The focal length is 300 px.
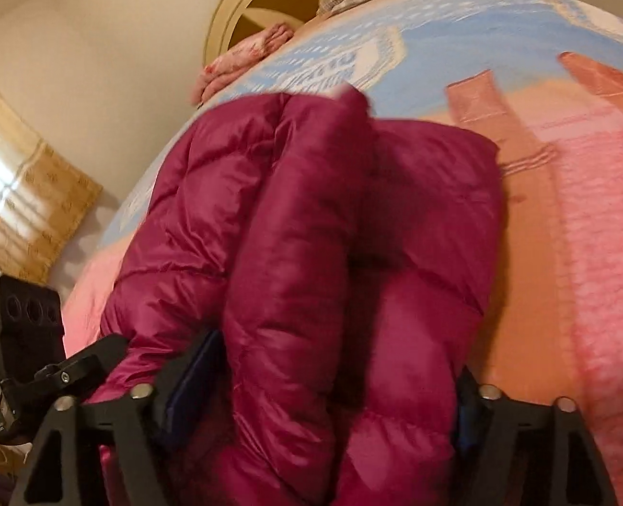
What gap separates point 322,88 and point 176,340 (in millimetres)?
377

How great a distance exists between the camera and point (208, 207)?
11.1 cm

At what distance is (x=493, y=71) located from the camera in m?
0.181

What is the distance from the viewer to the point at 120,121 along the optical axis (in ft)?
5.588

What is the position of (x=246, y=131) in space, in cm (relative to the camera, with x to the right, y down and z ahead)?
(-2.8, -5.2, 11.7)

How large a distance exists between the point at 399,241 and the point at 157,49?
2.433m

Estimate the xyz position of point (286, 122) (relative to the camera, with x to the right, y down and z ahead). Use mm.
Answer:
(-11, -55, 114)

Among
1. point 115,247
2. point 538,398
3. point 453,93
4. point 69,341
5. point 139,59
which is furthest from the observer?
point 139,59

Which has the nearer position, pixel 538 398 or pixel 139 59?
pixel 538 398

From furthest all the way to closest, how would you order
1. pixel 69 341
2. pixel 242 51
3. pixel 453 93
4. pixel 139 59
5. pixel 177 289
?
pixel 139 59 > pixel 242 51 > pixel 69 341 > pixel 453 93 > pixel 177 289

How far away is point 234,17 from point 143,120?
1091 mm

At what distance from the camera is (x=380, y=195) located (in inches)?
4.59

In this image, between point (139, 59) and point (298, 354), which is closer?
point (298, 354)

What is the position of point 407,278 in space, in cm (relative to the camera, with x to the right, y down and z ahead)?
(3.3, 0.9, 9.8)

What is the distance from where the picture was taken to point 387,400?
0.257 feet

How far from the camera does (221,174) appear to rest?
0.113 metres

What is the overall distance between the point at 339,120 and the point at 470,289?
7.8 cm

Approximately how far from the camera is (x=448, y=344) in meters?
0.080

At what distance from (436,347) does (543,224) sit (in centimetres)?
8.5

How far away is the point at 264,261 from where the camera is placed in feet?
0.292

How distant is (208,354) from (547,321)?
0.412 ft

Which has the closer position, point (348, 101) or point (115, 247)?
point (348, 101)

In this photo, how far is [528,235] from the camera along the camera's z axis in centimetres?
10.6
